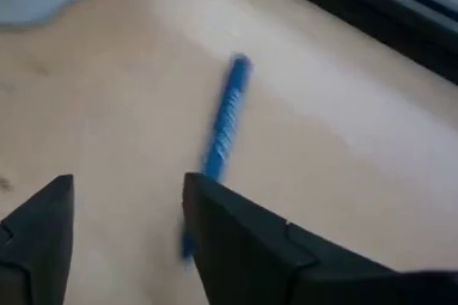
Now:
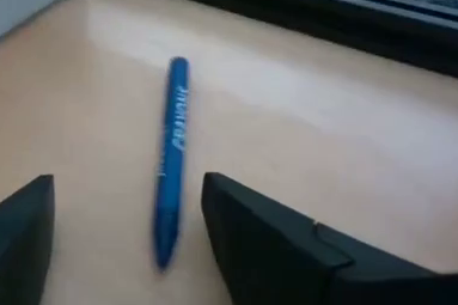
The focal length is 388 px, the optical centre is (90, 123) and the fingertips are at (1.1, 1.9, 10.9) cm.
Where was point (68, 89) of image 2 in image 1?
[131, 69]
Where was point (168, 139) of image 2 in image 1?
[212, 143]
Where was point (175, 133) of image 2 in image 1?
[220, 139]
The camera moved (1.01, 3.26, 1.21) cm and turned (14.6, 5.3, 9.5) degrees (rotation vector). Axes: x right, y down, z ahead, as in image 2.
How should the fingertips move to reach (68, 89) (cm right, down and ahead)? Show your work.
Same point in image 1: (131, 69)
Lens distortion: small
With the camera's turn undone = (131, 69) rotated by (-14.6, -5.3, -9.5) degrees = (94, 165)
Disparity in y = 165 - 89 = 76 px
Pixels from centre = 165 - 123 = 42 px
Depth = (focal length × move down - pixels from centre × move ahead) / disparity = (388 × 3.26 - 42 × 1.21) / 76 = (1264.88 - 50.82) / 76 = 1214.06 / 76 = 16.0 cm
Right of the camera = (x - centre x) × depth / focal length = (68 - 90) × 16.0 / 388 = -0.9 cm
Down from the camera = (y - centre y) × depth / focal length = (89 - 123) × 16.0 / 388 = -1.4 cm
From the fingertips = (right, down, depth) - fingertips = (-0.9, -1.4, 16.0) - (1.1, 1.9, 10.9) = (-2.0, -3.3, 5.1) cm
Between the fingers? no
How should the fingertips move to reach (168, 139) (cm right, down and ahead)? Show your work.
Same point in image 1: (212, 143)
Lens distortion: small
With the camera's turn undone = (212, 143) rotated by (-14.6, -5.3, -9.5) degrees = (187, 225)
Disparity in y = 225 - 139 = 86 px
Pixels from centre = 225 - 123 = 102 px
Depth = (focal length × move down - pixels from centre × move ahead) / disparity = (388 × 3.26 - 102 × 1.21) / 86 = (1264.88 - 123.42) / 86 = 1141.46 / 86 = 13.3 cm
Right of the camera = (x - centre x) × depth / focal length = (168 - 90) × 13.3 / 388 = 2.7 cm
Down from the camera = (y - centre y) × depth / focal length = (139 - 123) × 13.3 / 388 = 0.5 cm
From the fingertips = (right, down, depth) - fingertips = (2.7, 0.5, 13.3) - (1.1, 1.9, 10.9) = (1.6, -1.4, 2.4) cm
Between the fingers? no
